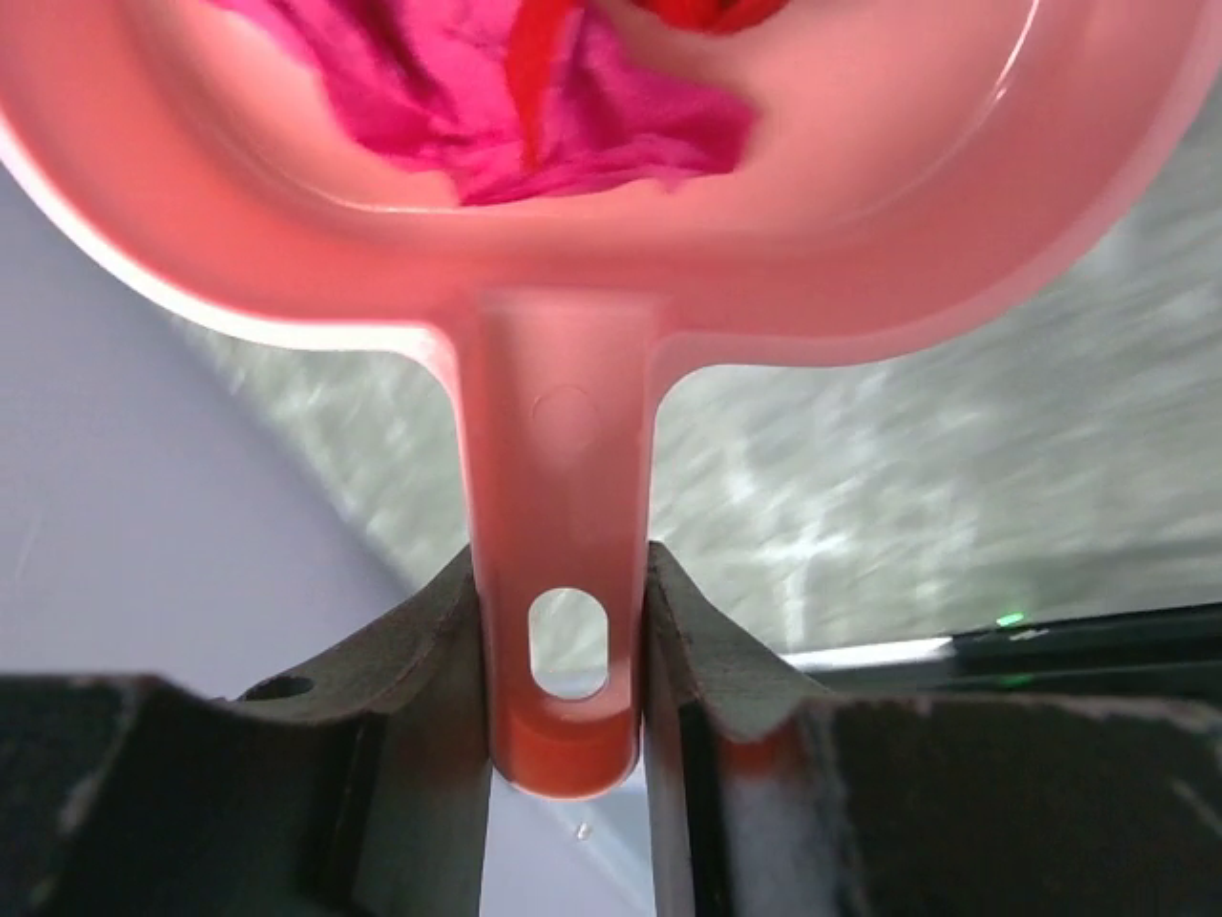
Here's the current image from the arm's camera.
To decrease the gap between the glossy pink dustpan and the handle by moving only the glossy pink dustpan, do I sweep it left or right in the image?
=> left
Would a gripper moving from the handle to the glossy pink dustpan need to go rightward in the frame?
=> yes
